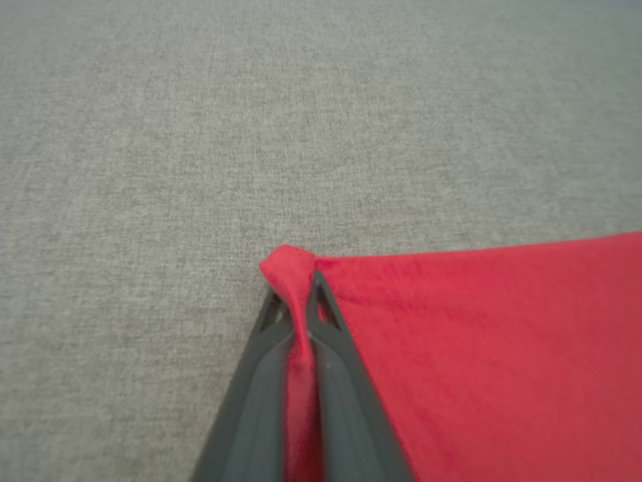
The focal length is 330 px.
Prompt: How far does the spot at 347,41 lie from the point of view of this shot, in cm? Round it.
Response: Around 17 cm

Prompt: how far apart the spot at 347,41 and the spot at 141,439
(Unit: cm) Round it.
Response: Around 18 cm

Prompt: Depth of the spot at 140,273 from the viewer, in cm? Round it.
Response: Around 10 cm

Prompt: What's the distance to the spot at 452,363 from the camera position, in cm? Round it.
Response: Around 9 cm

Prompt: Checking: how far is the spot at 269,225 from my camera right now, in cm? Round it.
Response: Around 11 cm

